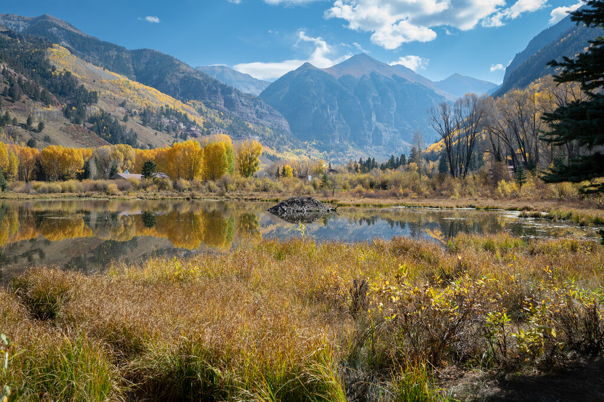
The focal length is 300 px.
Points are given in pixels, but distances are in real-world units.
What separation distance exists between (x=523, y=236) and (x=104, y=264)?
16.4 metres

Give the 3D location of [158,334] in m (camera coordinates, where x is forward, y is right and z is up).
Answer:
(3.28, -1.58, -1.47)

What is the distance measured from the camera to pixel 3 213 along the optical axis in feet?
78.4

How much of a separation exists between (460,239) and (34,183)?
7099 centimetres

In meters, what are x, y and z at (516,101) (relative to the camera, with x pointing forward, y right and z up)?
(39.34, 28.38, 13.16)

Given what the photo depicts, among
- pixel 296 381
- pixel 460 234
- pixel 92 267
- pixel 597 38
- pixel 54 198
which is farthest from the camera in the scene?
pixel 54 198

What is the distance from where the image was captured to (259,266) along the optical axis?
704cm

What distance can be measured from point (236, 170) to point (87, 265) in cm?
6347

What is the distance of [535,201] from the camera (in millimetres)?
30016

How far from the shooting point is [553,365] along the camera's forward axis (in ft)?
9.78

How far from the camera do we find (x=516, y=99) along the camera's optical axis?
39.1 m

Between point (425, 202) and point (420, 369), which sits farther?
point (425, 202)

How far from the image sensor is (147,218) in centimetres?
2128

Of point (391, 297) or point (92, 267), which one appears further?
point (92, 267)

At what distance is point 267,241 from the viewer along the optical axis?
10.3 meters

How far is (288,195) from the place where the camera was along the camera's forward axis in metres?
50.1

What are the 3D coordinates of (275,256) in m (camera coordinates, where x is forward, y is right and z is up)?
(8.77, -0.79, -1.65)

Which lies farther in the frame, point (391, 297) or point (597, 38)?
point (597, 38)

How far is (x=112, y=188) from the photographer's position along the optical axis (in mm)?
53844

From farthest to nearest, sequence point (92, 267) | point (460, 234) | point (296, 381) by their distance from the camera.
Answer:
point (460, 234) → point (92, 267) → point (296, 381)

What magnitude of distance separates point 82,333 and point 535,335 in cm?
455

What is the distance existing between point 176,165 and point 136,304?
217ft

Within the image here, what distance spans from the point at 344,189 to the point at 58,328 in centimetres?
5536
